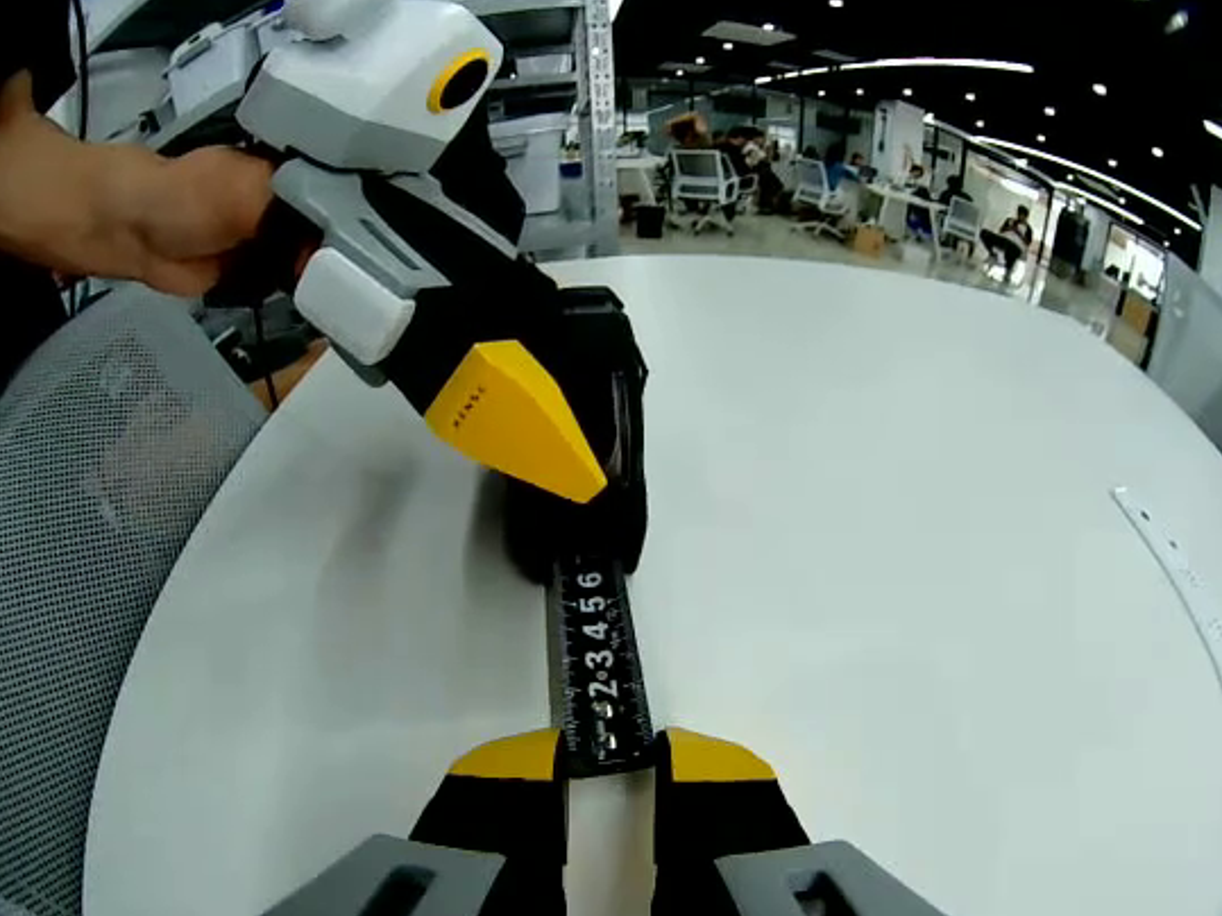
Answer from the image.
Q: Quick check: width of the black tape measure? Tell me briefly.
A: Approximately 2.1 centimetres.
